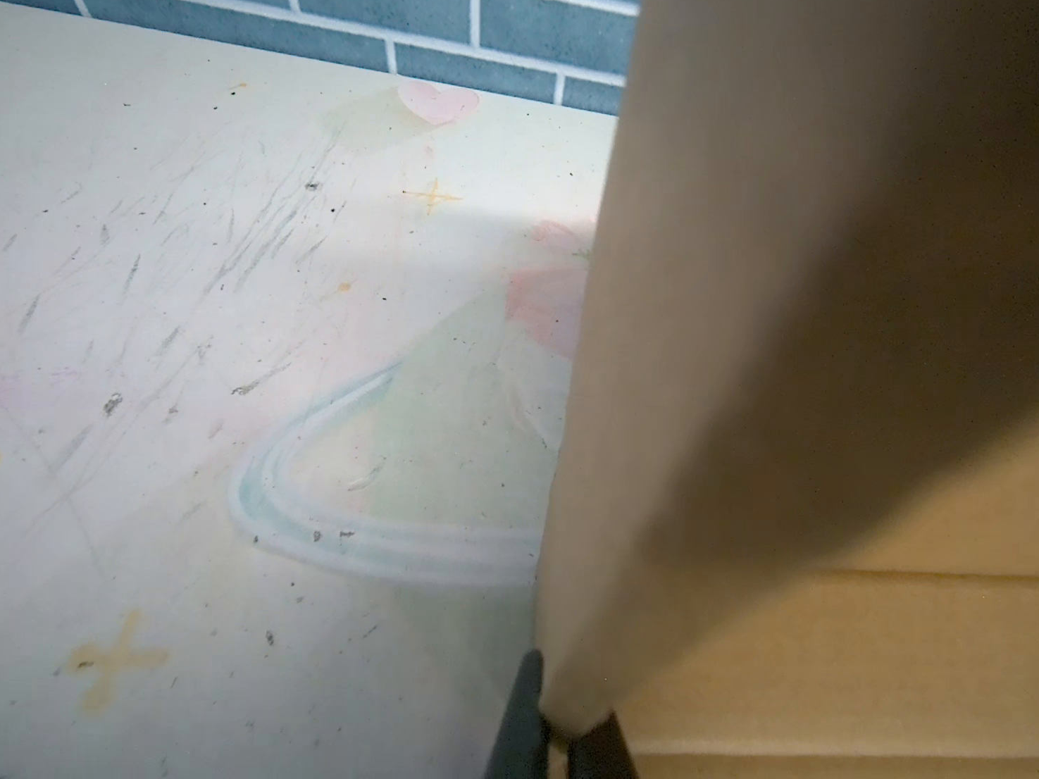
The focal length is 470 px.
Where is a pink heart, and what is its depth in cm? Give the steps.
Location: (439, 105)
Edge pixels: (400, 99), (474, 110)
Apparent size = √((474 - 400)² + (110 - 99)²) = 75 px
Real size ≈ 4.8 cm
Depth = focal length · real size / apparent size = 470 · 4.8 / 75 = 30.1 cm
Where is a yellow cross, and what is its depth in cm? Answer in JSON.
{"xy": [86, 657], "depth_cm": 13.3}
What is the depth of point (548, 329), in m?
0.22
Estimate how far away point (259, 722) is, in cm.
13.0
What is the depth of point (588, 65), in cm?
34.6
